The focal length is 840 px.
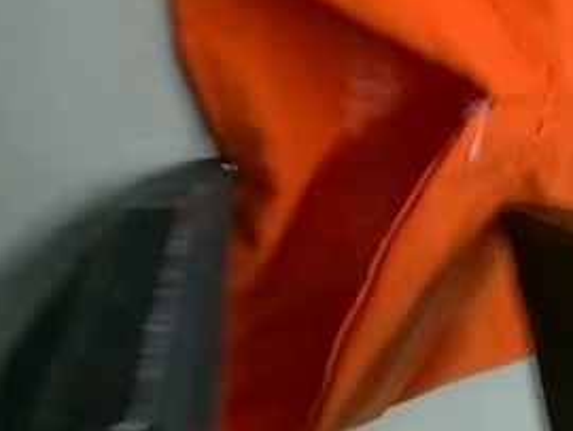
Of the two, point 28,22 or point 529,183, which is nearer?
point 28,22

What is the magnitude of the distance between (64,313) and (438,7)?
0.174 ft

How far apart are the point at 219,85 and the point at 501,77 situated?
34 millimetres

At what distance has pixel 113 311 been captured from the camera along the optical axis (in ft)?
0.23

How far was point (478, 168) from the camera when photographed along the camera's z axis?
0.10 m

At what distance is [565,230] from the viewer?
0.299 ft

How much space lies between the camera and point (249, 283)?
10.1 cm

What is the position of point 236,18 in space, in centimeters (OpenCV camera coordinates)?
(-0.5, -2.2, 9.1)

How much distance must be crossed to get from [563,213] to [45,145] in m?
0.06

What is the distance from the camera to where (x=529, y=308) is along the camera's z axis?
0.10m

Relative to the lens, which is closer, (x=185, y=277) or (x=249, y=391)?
(x=185, y=277)

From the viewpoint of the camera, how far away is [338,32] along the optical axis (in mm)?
94

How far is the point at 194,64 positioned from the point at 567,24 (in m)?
0.06

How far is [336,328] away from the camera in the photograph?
3.82 inches

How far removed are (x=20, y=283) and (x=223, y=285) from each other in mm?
21

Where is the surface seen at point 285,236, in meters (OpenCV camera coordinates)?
(0.000, 0.002, 0.100)

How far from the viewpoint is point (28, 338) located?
0.07 meters

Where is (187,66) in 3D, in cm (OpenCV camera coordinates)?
(-1.1, -1.7, 9.3)

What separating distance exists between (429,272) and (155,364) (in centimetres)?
4.6

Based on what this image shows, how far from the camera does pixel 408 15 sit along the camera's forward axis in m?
0.09
